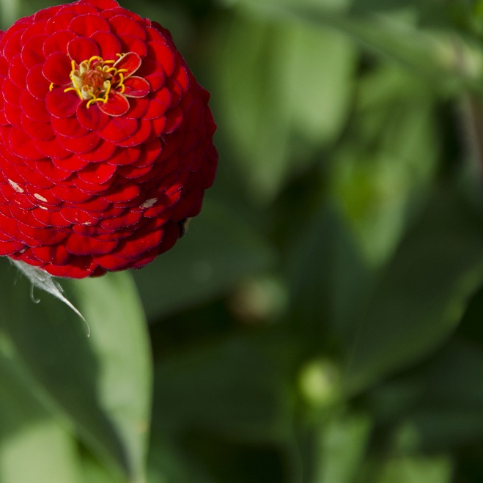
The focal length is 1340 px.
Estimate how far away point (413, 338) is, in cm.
34.7
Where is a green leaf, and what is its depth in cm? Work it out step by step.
Location: (418, 295)
Opposite edges: (347, 388), (473, 225)
Size in pixels = √((473 - 347)² + (388 - 225)²) = 206 px
True size ≈ 5.4 cm
Distance from the camera = focal length · true size / size in pixels = 1340 · 5.4 / 206 = 35.1 cm
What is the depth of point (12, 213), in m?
0.241
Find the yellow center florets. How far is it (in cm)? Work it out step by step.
Location: (97, 79)
Opposite edges: (53, 86), (127, 72)
Size in pixels = √((127 - 53)² + (86 - 72)²) = 75 px
True size ≈ 1.3 cm
Distance from the camera = focal length · true size / size in pixels = 1340 · 1.3 / 75 = 23.2 cm
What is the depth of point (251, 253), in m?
0.348
